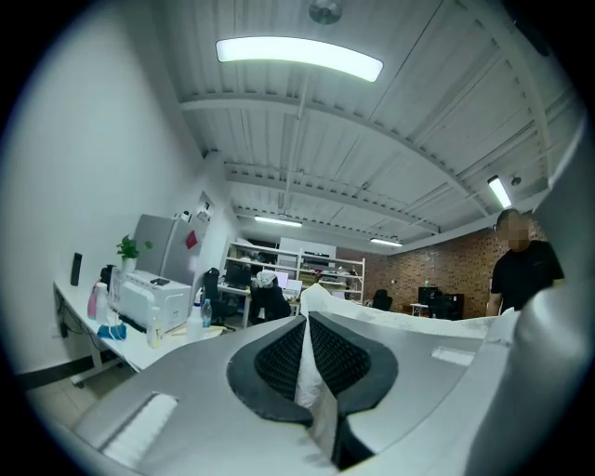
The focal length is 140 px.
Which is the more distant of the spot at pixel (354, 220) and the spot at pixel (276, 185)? the spot at pixel (354, 220)
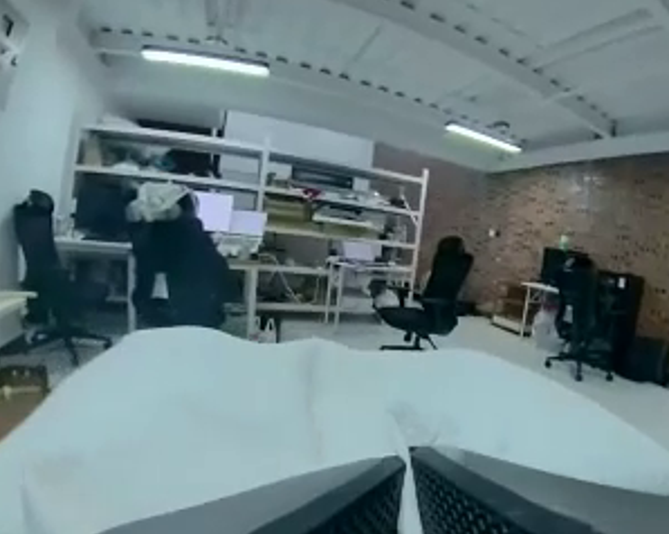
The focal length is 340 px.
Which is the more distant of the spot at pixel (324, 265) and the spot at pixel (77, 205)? the spot at pixel (324, 265)
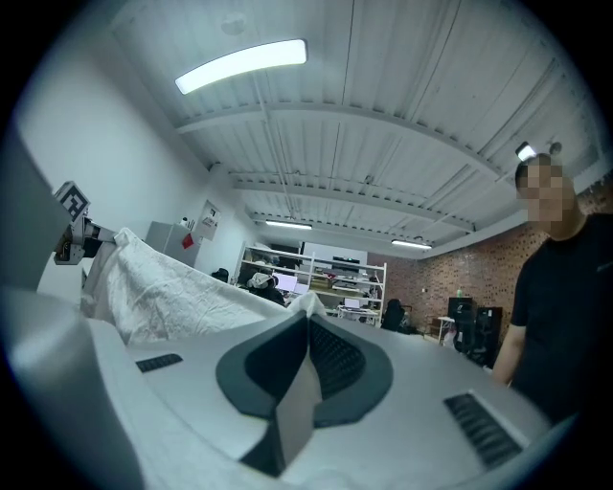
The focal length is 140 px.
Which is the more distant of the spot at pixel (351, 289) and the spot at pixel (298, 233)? the spot at pixel (298, 233)
